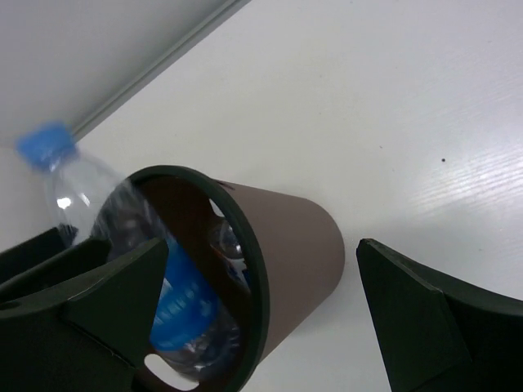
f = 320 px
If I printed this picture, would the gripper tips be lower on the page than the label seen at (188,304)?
No
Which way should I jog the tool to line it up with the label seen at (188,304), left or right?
Left
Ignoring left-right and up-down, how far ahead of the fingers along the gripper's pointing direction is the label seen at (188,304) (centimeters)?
Approximately 1.5 centimetres
